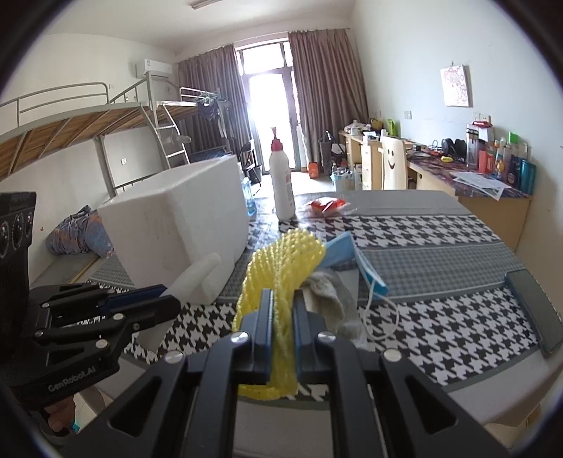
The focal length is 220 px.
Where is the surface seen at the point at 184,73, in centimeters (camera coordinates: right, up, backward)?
(-188.0, 320.5, -290.6)

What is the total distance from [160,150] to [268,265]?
2024 mm

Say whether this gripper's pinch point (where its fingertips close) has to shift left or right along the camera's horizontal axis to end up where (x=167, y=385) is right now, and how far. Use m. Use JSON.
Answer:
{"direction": "left", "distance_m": 0.037}

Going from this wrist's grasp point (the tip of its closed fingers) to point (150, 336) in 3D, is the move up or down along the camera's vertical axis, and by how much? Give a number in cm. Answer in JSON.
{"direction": "down", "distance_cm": 3.6}

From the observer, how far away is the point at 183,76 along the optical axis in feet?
9.673

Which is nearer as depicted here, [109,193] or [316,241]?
[316,241]

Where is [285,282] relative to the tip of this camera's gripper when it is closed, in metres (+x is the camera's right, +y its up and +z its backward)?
(0.001, 0.014, 0.013)

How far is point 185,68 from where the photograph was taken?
2845 mm

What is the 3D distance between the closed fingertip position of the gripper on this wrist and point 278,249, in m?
0.035

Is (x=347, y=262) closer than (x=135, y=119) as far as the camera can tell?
Yes

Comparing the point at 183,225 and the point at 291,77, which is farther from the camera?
the point at 291,77

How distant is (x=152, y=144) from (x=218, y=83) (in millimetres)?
1615

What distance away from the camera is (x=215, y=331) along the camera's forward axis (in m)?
0.233

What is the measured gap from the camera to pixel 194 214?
0.221 m

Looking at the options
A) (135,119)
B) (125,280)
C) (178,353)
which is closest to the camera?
(178,353)

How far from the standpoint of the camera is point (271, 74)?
3048mm

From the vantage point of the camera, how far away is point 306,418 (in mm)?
136

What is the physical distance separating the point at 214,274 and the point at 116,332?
0.581ft

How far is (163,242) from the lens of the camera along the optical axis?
22.6cm

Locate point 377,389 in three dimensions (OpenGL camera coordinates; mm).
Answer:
(33, -52, -56)

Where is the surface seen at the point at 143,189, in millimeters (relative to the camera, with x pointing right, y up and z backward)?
(-227, 83, -293)

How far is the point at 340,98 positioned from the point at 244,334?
3940 mm

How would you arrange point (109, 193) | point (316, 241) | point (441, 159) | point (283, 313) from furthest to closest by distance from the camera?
point (109, 193), point (441, 159), point (316, 241), point (283, 313)

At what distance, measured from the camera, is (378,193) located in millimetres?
534

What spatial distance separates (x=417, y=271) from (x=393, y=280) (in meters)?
0.047

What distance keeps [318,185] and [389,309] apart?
2.969m

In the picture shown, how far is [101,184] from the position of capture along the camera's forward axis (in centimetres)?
185.7
